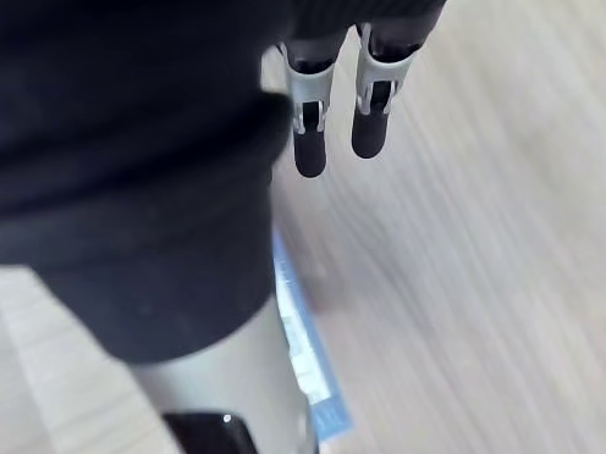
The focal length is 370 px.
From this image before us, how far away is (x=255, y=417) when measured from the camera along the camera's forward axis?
2.85 inches

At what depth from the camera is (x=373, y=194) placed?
0.770 feet

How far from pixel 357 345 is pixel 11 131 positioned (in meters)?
0.28

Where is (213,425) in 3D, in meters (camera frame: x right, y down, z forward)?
(-0.017, 0.038, 0.069)

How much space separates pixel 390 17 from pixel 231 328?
6.4 centimetres

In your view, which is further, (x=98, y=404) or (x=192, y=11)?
(x=98, y=404)

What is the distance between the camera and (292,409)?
0.263 ft

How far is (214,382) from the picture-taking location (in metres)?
0.07

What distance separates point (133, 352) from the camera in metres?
0.06

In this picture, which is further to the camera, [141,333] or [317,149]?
[317,149]

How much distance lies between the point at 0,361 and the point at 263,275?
0.33 m

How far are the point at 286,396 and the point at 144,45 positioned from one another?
0.229 feet

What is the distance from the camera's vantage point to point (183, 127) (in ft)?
0.15

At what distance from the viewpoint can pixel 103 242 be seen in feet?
0.15

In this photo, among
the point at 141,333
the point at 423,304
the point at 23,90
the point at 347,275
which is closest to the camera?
the point at 23,90

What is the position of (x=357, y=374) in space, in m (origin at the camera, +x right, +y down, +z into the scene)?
(0.043, 0.118, 0.293)

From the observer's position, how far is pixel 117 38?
1.45 inches

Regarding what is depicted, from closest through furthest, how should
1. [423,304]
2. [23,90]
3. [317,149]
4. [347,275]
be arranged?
[23,90]
[317,149]
[423,304]
[347,275]

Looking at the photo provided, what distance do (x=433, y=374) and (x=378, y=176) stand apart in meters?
0.12

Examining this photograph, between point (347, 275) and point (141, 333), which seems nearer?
point (141, 333)

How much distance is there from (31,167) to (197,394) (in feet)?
0.16

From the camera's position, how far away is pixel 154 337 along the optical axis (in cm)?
6.1

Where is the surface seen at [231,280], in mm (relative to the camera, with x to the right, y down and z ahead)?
(-12, 9, 59)
